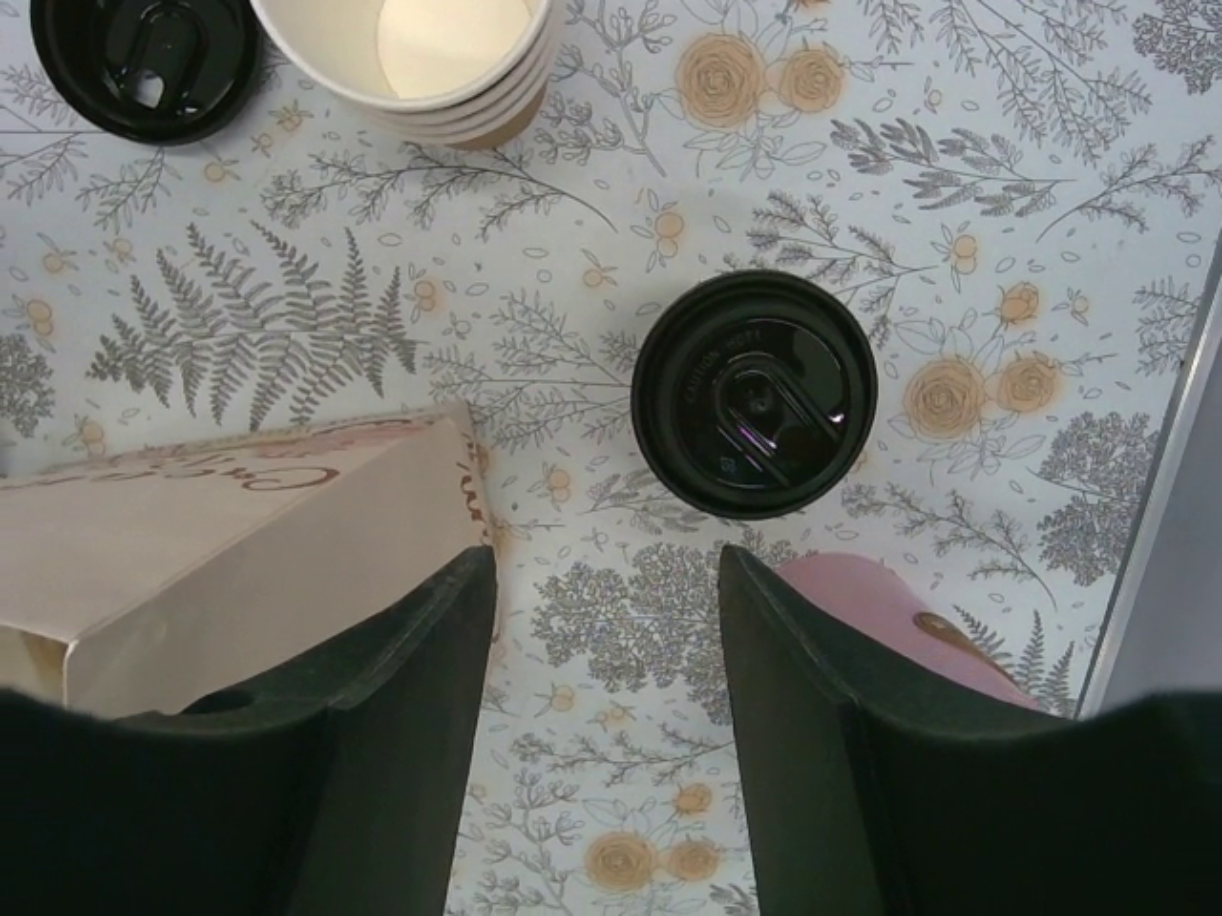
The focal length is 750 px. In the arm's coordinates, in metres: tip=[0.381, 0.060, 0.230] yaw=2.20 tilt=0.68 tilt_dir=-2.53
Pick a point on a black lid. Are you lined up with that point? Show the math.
Black lid: pixel (757, 380)
Going straight down, the gripper lands at: (605, 422)
Gap right in the picture ~ 0.052 m
Gap up in the picture ~ 0.028 m
Picture right, in the arm's axes = (cos(yaw), sin(yaw)) = (cos(2.20), sin(2.20)) = (-0.589, 0.808)
Picture up, in the arm's axes = (-sin(yaw), cos(yaw)) = (-0.808, -0.589)
Move = gap right * picture right + gap up * picture up = 0.052 * (-0.589, 0.808) + 0.028 * (-0.808, -0.589) = (-0.053, 0.026) m
Target = tip + move = (0.381, 0.060) + (-0.053, 0.026) = (0.328, 0.086) m
Distance to move = sqrt((-0.053)**2 + 0.026**2) = 0.059 m
Lined up (within 0.02 m)? 0.059 >= 0.02, so no
